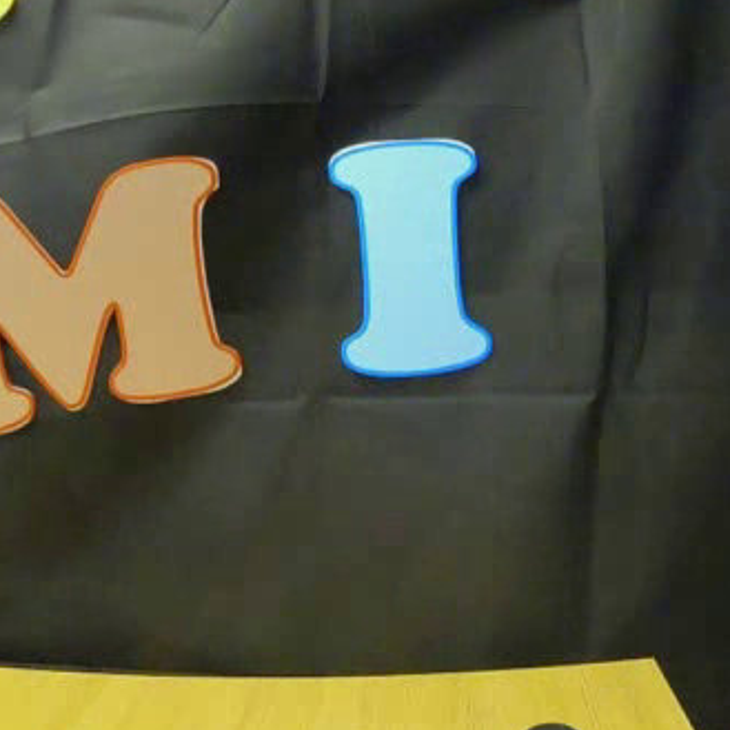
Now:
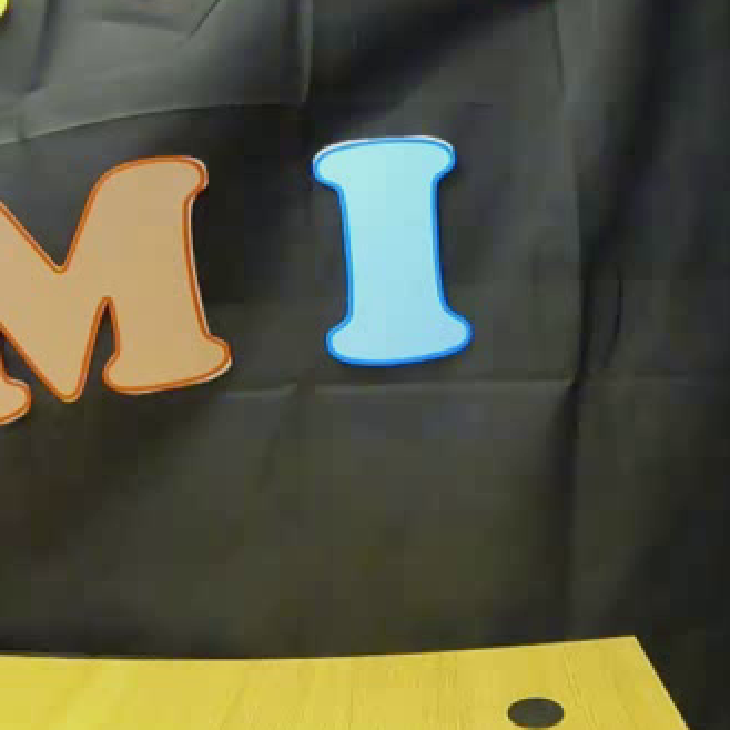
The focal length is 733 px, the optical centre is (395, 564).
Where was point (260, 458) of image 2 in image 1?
[271, 470]
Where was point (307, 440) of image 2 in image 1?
[320, 453]
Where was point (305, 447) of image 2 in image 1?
[318, 460]
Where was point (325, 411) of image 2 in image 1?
[339, 423]
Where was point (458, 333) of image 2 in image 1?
[477, 345]
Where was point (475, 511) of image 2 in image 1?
[492, 527]
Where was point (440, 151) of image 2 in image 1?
[461, 155]
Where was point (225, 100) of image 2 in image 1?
[238, 99]
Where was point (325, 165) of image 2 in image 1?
[341, 167]
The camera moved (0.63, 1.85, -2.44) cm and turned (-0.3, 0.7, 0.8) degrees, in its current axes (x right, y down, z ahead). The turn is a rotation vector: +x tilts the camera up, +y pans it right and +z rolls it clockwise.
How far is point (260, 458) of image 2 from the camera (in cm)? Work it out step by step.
Match in image 1: (271, 470)
Lens distortion: too large to triangulate
Depth ~ 83.7 cm
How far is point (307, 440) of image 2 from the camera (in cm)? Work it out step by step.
Match in image 1: (320, 453)
Lens distortion: too large to triangulate
Depth ~ 83.5 cm
